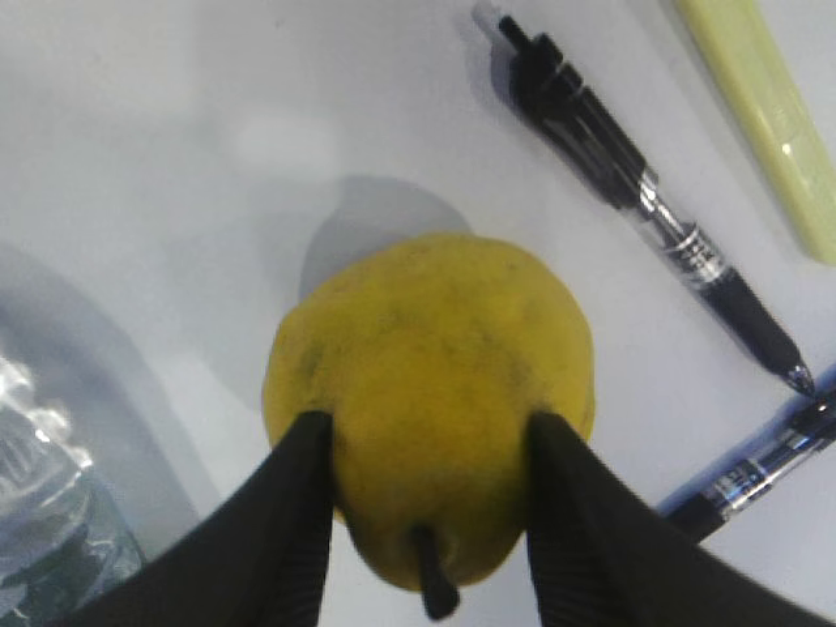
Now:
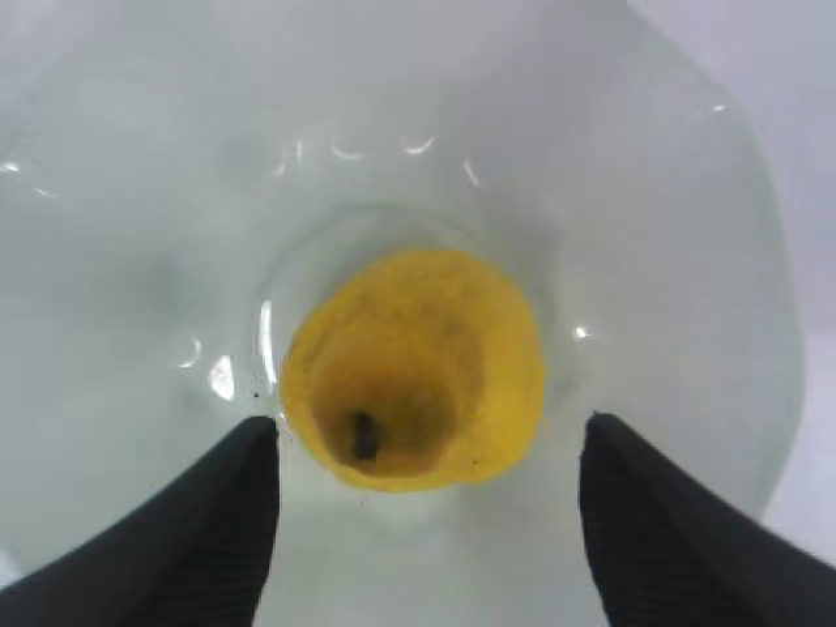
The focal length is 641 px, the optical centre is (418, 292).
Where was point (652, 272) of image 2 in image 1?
out of view
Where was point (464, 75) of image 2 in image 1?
out of view
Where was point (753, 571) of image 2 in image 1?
on the gripper
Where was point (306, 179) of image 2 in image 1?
out of view
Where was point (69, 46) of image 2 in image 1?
out of view
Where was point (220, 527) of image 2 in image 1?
on the gripper
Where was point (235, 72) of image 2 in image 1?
out of view
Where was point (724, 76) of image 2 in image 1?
out of view
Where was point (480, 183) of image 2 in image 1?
out of view
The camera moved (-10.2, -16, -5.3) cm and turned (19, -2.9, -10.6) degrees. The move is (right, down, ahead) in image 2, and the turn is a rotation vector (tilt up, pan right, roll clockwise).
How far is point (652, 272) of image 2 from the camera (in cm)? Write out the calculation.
Same point in image 1: out of view, so can't triangulate
Estimated depth: about 20.9 cm
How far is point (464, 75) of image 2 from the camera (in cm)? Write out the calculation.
Same point in image 1: out of view, so can't triangulate
Estimated depth: about 20.5 cm
